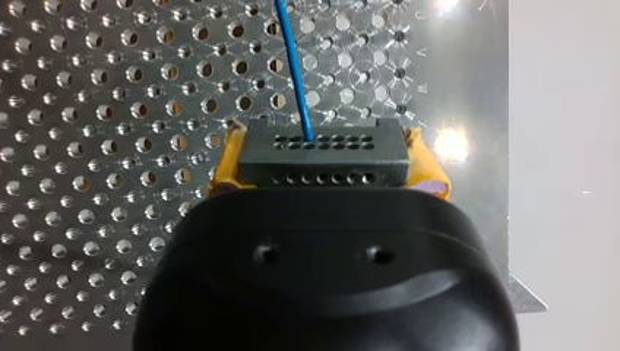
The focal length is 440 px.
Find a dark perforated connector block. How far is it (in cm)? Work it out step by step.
Position in the image: (356, 157)
Endpoints: (241, 153), (405, 151)
Size in pixels = sqrt((405 - 241)^2 + (153 - 151)^2) = 164 px
Physical size: about 4.6 cm
Depth = focal length * physical size / size in pixels = 440 * 4.6 / 164 = 12.3 cm
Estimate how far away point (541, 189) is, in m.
0.274
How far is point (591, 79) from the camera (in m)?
0.260
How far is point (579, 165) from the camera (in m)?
0.271
